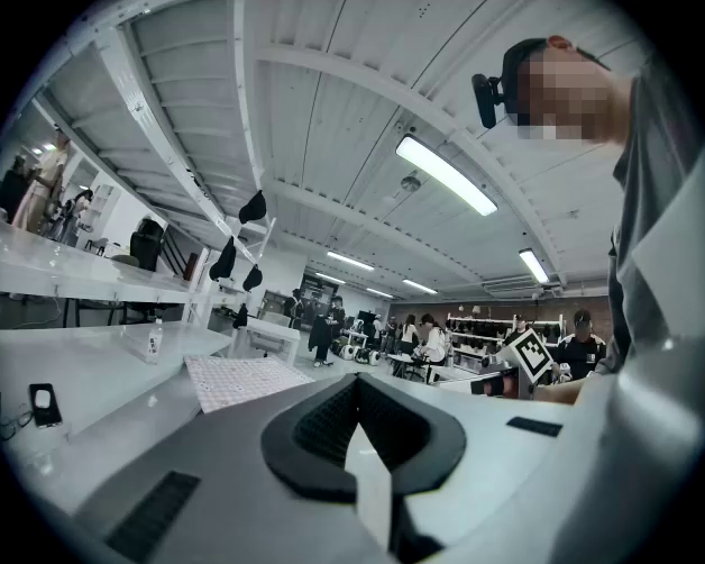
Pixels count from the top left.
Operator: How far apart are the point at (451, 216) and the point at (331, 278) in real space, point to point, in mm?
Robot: ~3218 mm
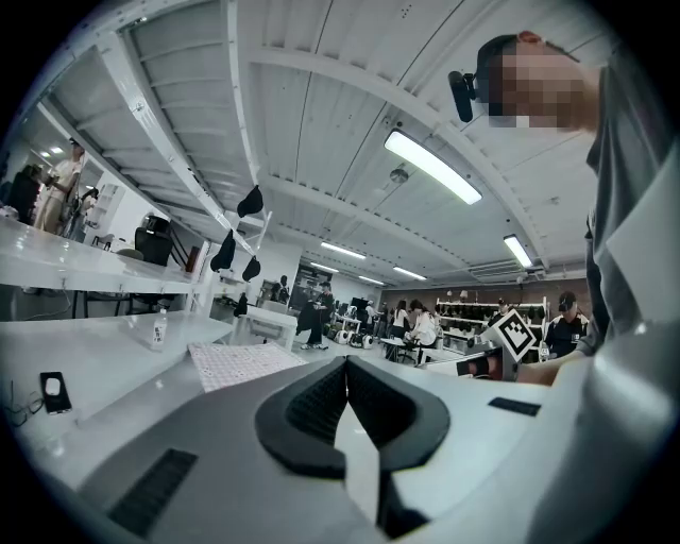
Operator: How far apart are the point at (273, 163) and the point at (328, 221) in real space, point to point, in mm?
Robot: ~1659 mm
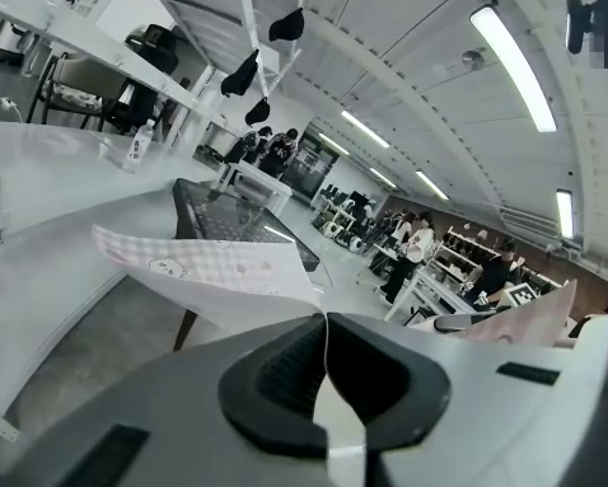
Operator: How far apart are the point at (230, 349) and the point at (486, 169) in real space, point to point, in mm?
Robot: ~3479 mm
